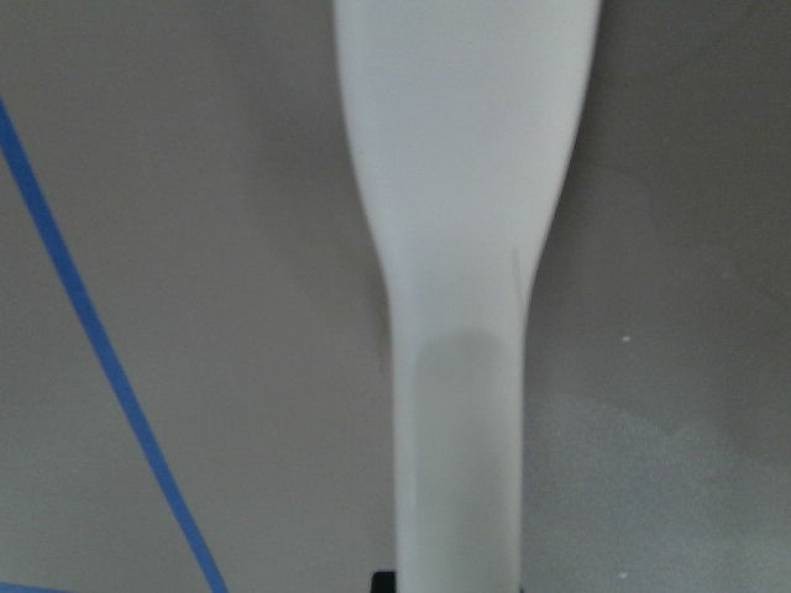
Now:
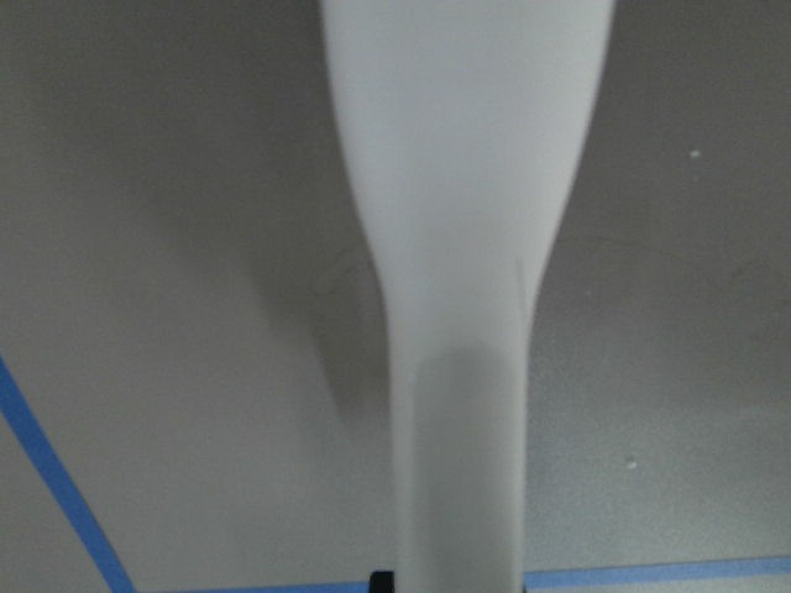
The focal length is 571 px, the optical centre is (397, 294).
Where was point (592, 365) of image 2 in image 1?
[571, 489]
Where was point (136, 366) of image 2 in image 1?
[239, 453]
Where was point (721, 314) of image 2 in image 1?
[675, 460]
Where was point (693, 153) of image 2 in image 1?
[624, 340]
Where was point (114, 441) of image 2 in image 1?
[225, 502]
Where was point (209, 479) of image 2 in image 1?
[288, 539]
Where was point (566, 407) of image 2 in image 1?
[555, 520]
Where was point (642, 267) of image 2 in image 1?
[598, 418]
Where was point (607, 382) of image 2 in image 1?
[586, 504]
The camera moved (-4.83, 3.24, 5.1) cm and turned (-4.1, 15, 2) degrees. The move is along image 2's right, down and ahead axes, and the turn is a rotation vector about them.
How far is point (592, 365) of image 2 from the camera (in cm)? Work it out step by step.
Same point in image 1: (571, 489)
Lens distortion: small
Without the rotation = (571, 489) rotated by (4.1, -15, -2) degrees = (420, 434)
Disparity in x = 420 - 592 = -172 px
Pixels from centre = 420 - 397 = 23 px
Depth = (focal length * move right - pixels from centre * move ahead) / disparity = (571 * (-4.83) - 23 * 5.1) / (-172) = (-2757.93 - 117.3) / (-172) = -2875.23 / (-172) = 16.7 cm
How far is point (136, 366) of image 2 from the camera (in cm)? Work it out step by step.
Same point in image 1: (239, 453)
Lens distortion: small
Without the rotation = (239, 453) rotated by (4.1, -15, -2) degrees = (72, 434)
Disparity in y = 434 - 366 = 68 px
Pixels from centre = 434 - 294 = 140 px
Depth = (focal length * move down - pixels from centre * move ahead) / disparity = (571 * 3.24 - 140 * 5.1) / 68 = (1850.04 - 714) / 68 = 1136.04 / 68 = 16.7 cm
